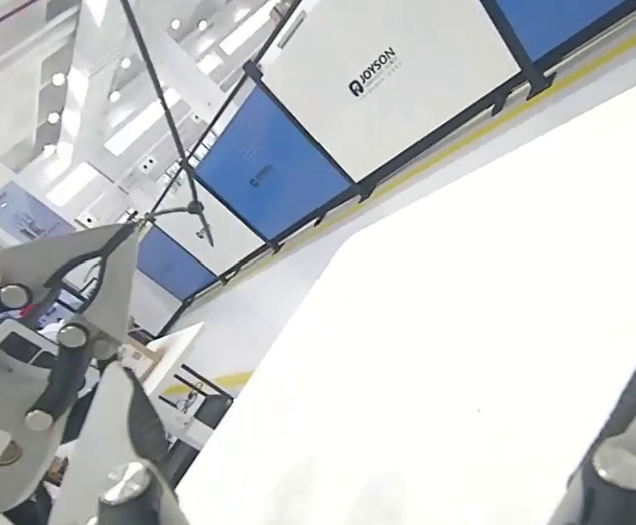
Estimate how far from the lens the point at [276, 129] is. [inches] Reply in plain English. The camera sees the point at [276, 129] at a depth of 123.1 in.
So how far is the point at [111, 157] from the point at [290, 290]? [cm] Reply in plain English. The actual distance between the point at [111, 157] and the point at [290, 290] is close to 457.1 cm.
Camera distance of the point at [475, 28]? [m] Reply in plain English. The camera sees the point at [475, 28] at a depth of 2.187 m.
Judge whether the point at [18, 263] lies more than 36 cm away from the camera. No.
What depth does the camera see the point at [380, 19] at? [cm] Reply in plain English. The point at [380, 19] is at a depth of 240.7 cm.
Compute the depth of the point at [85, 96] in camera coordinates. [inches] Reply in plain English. In camera coordinates, the point at [85, 96] has a depth of 258.9 in.
